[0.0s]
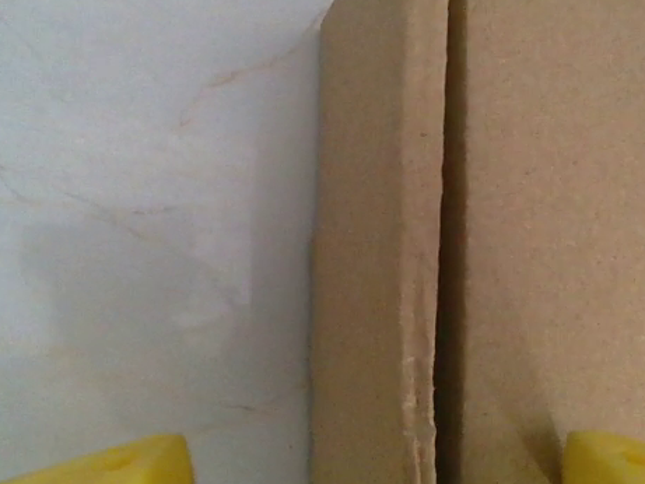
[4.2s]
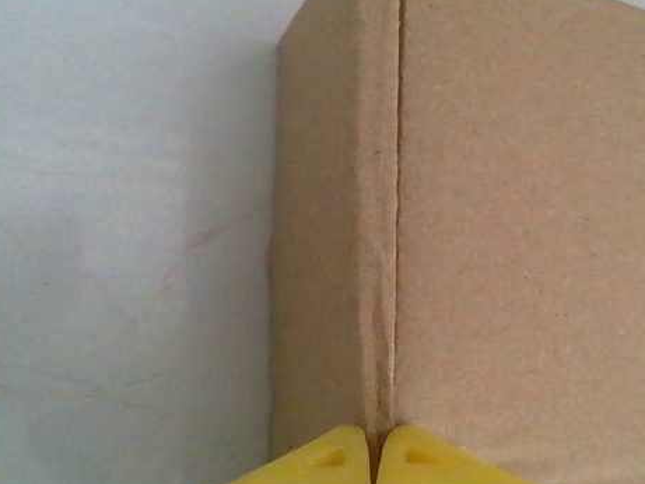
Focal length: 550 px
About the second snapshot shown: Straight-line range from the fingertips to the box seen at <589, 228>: 6.3 centimeters.
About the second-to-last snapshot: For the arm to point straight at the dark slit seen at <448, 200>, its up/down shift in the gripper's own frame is 4.1 centimeters up.
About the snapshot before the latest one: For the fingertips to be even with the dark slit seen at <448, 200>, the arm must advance 1.4 centimeters.
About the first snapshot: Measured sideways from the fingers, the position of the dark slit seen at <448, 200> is 1.2 centimeters right.
